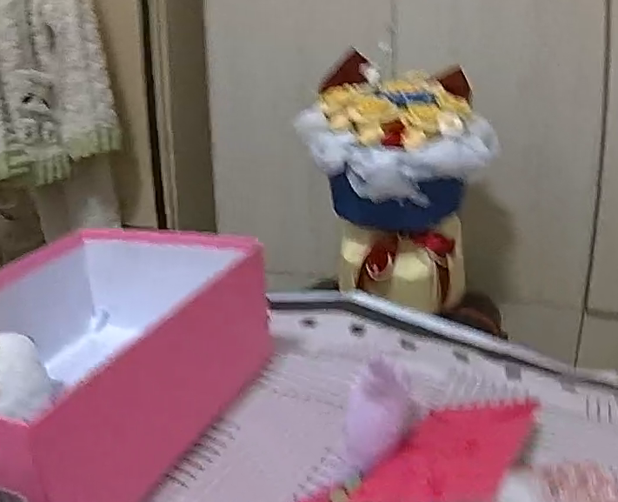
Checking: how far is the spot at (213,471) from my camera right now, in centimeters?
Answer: It's 43.5 cm away.
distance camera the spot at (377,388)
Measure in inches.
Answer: 15.5 in or so.
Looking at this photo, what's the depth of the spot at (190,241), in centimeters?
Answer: Somewhere near 56.9 cm.
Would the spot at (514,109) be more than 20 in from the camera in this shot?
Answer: yes
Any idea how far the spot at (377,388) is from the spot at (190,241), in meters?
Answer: I'd say 0.246 m.
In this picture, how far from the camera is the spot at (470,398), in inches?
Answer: 20.6 in from the camera.
